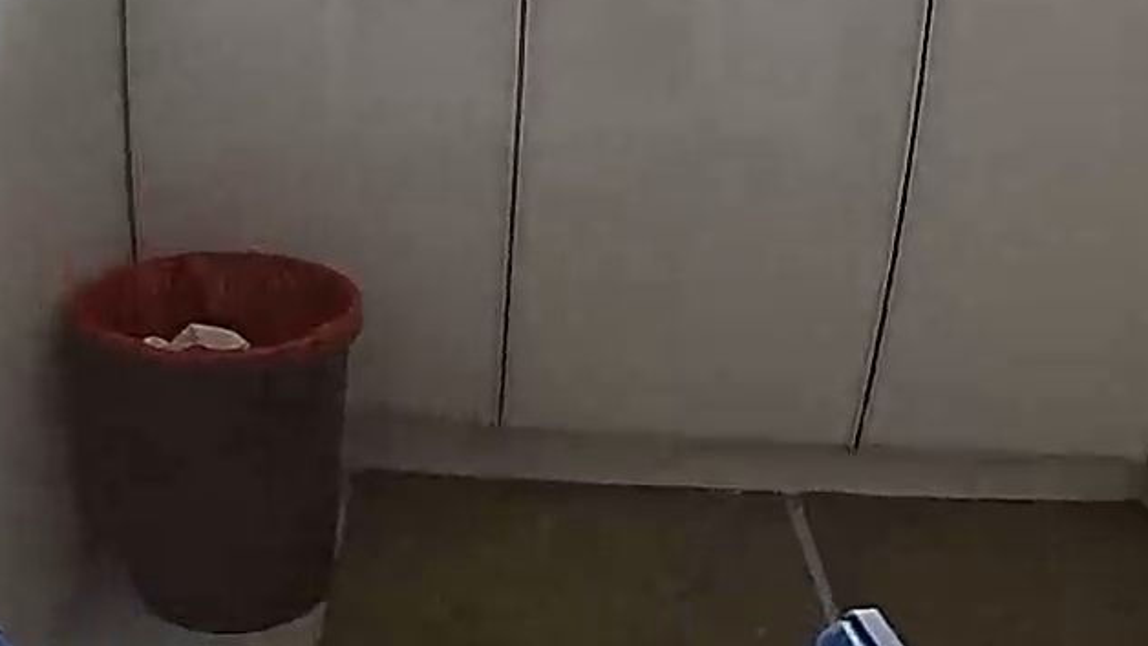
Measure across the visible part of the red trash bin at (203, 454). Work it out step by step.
Actual size ≈ 36.7 cm
Opposite edges: (213, 253), (213, 632)
Size in the image = 632 - 253 = 379 px
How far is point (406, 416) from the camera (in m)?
1.23
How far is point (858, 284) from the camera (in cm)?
111.9
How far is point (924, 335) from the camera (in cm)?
113.5
